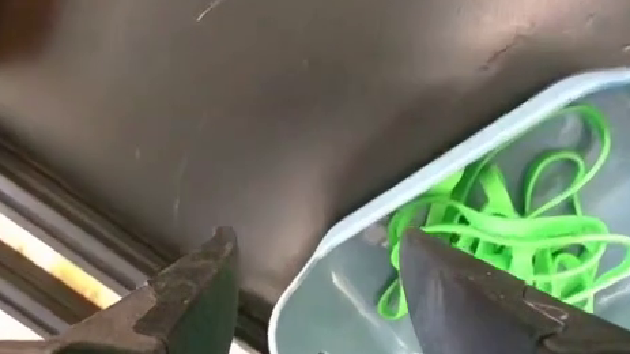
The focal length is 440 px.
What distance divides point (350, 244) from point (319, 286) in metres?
0.021

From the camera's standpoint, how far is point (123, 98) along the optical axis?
0.605ft

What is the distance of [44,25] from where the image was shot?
7.00 inches

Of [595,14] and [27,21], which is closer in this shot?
[595,14]

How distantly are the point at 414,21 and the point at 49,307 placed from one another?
0.711ft

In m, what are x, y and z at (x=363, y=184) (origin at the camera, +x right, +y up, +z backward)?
(0.019, -0.003, -0.182)

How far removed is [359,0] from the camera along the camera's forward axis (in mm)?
160

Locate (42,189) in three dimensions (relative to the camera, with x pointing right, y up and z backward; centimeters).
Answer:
(-13.0, -0.6, -20.0)

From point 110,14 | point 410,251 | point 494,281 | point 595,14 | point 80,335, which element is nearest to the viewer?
point 80,335

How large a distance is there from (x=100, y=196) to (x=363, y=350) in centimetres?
13.8

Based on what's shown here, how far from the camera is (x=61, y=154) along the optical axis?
0.648ft

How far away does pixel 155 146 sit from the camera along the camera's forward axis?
0.190 metres

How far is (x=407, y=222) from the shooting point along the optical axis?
0.172m

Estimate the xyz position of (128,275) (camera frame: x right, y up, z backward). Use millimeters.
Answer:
(-85, -45, -195)

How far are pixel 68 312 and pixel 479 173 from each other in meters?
0.203

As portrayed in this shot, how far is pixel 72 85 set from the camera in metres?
0.185

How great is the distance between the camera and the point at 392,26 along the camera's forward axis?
16.2cm

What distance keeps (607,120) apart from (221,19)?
5.67 inches

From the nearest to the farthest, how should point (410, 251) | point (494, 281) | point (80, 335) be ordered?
point (80, 335) < point (494, 281) < point (410, 251)

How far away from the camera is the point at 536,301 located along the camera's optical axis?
71mm

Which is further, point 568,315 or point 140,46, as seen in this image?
point 140,46

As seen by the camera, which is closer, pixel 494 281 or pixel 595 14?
pixel 494 281

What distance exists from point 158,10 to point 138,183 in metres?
0.077
